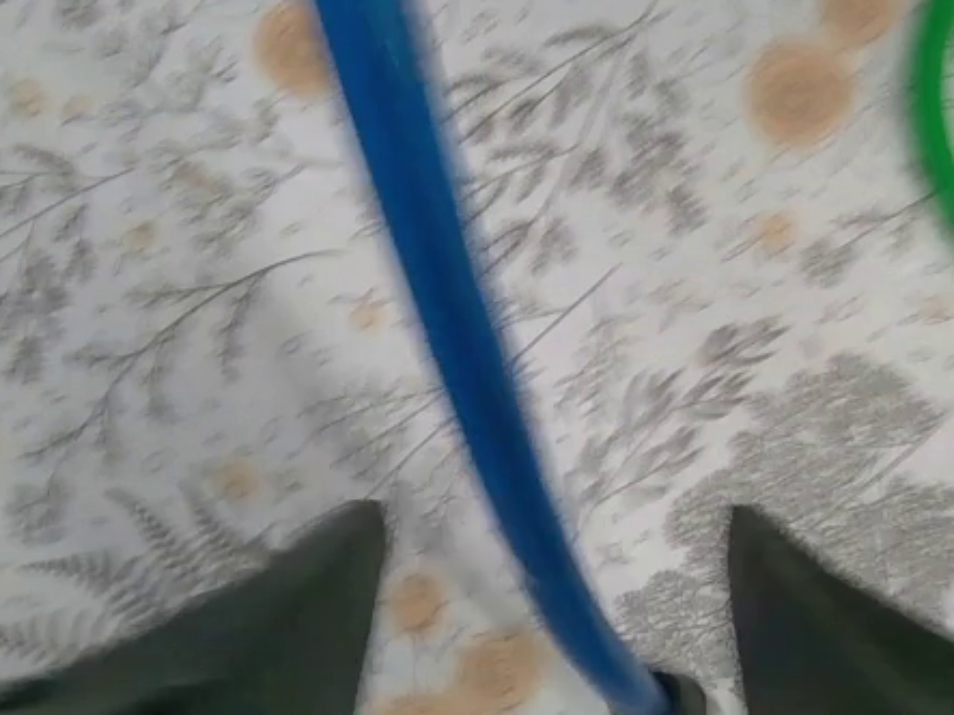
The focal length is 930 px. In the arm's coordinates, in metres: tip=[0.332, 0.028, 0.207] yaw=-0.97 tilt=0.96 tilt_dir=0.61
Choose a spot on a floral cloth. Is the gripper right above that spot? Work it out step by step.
Floral cloth: at (26, 263)
Spot straight below the gripper: (566, 500)
Gap right in the picture ≈ -0.200 m
Gap up in the picture ≈ 0.086 m
Picture right, in the arm's axes = (cos(yaw), sin(yaw)) = (cos(-0.97), sin(-0.97)) = (0.565, -0.825)
Picture up, in the arm's axes = (-sin(yaw), cos(yaw)) = (0.825, 0.565)
Move = gap right · picture right + gap up · picture up = -0.200 · (0.565, -0.825) + 0.086 · (0.825, 0.565) = (-0.042, 0.214) m
New position = tip + move = (0.332, 0.028) + (-0.042, 0.214) = (0.290, 0.242) m
Distance to move = √((-0.042)² + 0.214²) = 0.218 m
Lined up (within 0.02 m)? 0.218 ≥ 0.02, so no
